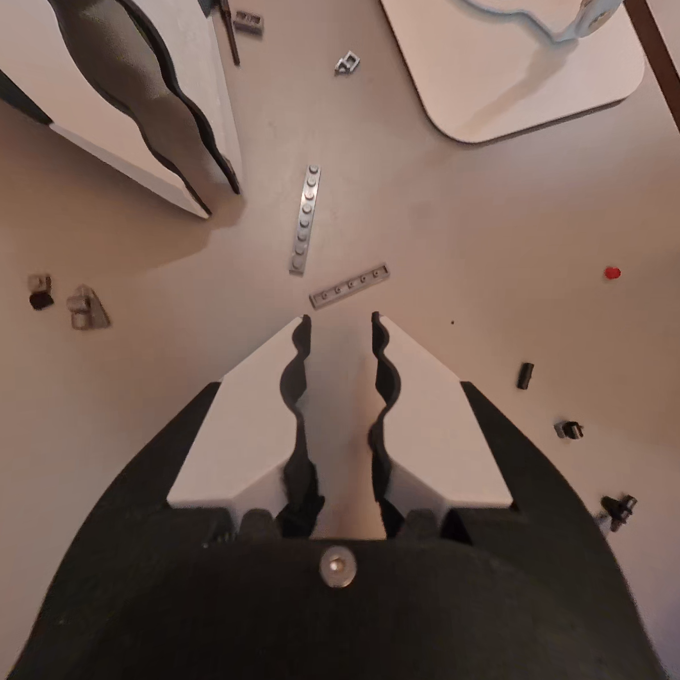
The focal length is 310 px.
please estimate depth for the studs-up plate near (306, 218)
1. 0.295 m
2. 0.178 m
2.
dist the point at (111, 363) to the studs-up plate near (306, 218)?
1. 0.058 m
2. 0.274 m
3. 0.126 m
3.
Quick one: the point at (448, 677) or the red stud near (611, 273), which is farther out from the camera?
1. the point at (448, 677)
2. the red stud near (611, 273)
2.
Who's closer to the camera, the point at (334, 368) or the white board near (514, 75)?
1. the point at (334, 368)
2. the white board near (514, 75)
1.
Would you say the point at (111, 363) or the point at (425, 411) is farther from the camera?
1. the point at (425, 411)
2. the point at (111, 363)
2.
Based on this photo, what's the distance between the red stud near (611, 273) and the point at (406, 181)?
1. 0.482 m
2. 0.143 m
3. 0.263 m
2.
